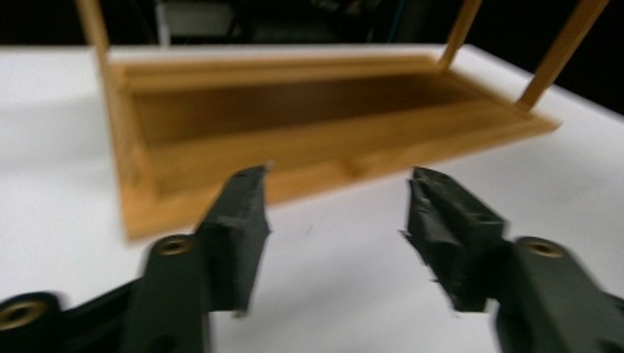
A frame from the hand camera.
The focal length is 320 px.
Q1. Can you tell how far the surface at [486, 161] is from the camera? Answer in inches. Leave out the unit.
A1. 12.1

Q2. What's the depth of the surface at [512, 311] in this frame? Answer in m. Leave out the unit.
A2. 0.065

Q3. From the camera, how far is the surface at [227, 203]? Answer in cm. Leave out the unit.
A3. 8.2

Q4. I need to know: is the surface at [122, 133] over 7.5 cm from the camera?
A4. yes

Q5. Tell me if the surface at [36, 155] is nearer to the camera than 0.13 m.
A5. no

